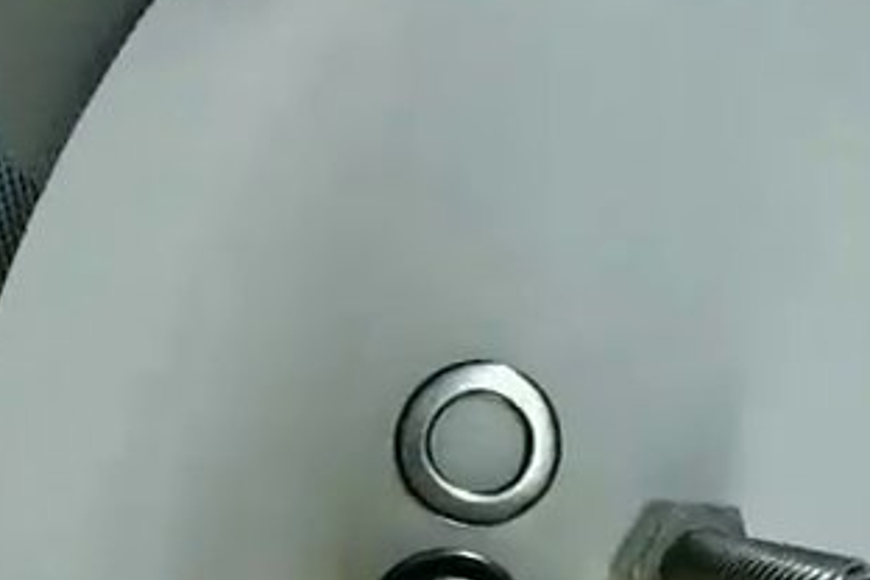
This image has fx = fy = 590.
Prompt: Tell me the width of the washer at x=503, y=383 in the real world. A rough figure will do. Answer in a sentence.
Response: The span of the washer at x=503, y=383 from edge to edge is 0.04 m.

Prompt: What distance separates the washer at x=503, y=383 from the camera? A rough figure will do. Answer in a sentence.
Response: The washer at x=503, y=383 sits 0.13 m from the camera.

